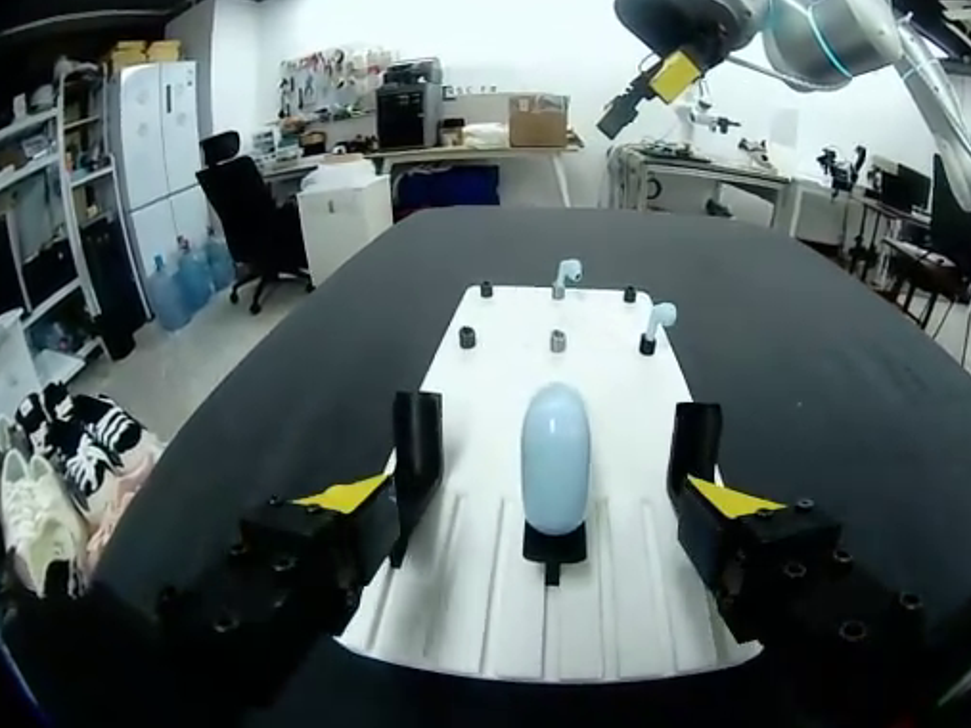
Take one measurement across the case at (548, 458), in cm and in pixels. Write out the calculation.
Physical size ≈ 2.1 cm
Edge pixels: (521, 458), (588, 458)
Apparent size = 588 - 521 = 67 px
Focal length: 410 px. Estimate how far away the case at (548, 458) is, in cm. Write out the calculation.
Depth = focal length * physical size / apparent size = 410 * 2.1 / 67 = 12.9 cm
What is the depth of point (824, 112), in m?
2.388
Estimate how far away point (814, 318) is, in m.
0.341
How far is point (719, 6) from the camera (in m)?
0.244
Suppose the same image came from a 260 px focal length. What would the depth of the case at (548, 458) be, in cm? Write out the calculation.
Depth = focal length * physical size / apparent size = 260 * 2.1 / 67 = 8.1 cm
